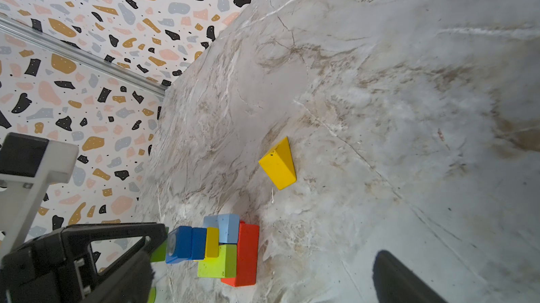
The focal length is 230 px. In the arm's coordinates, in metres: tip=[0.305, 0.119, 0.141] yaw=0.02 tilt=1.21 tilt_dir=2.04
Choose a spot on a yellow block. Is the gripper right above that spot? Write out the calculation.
Yellow block: pixel (275, 162)
Going straight down, the gripper lands at: (389, 269)
Error right in the picture ≈ -0.088 m
Error up in the picture ≈ 0.102 m
Picture right, in the arm's axes = (cos(yaw), sin(yaw)) = (cos(0.02), sin(0.02)) = (1.000, 0.020)
Picture up, in the arm's axes = (-sin(yaw), cos(yaw)) = (-0.020, 1.000)
Move = error right × picture right + error up × picture up = -0.088 × (1.000, 0.020) + 0.102 × (-0.020, 1.000) = (-0.090, 0.100) m
Goal = tip + move = (0.305, 0.119) + (-0.090, 0.100) = (0.215, 0.219) m
Distance to move = √((-0.090)² + 0.100²) = 0.135 m
Lined up (within 0.02 m)? 0.135 ≥ 0.02, so no
